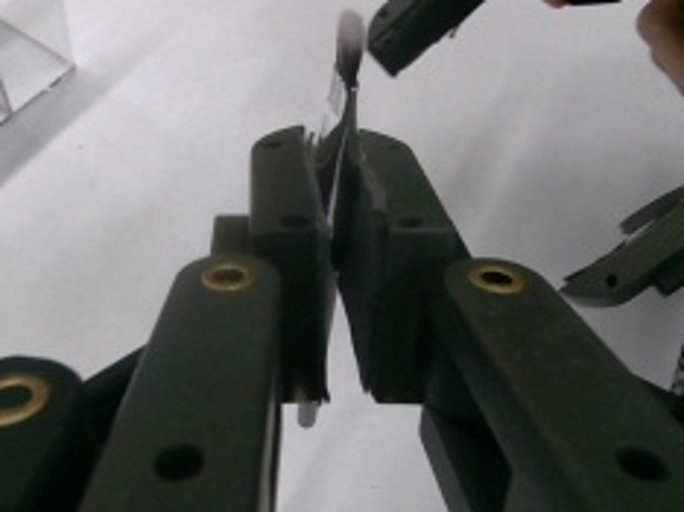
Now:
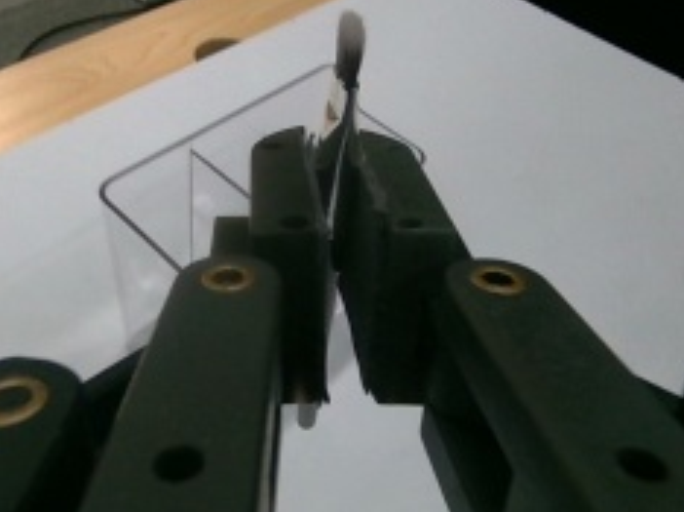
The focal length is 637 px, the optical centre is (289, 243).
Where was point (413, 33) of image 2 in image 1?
out of view
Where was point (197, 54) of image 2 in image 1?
out of view
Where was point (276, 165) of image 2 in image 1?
on the gripper
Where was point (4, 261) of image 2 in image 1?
out of view
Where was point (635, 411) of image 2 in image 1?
on the gripper
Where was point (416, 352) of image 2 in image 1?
on the gripper
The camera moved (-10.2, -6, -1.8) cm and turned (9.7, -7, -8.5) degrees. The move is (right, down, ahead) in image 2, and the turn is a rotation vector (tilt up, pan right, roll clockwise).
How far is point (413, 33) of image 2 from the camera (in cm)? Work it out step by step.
In image 1: out of view, so can't triangulate
Depth ≈ 50.7 cm
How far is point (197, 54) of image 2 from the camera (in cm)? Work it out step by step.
In image 1: out of view, so can't triangulate
Depth ≈ 49.4 cm
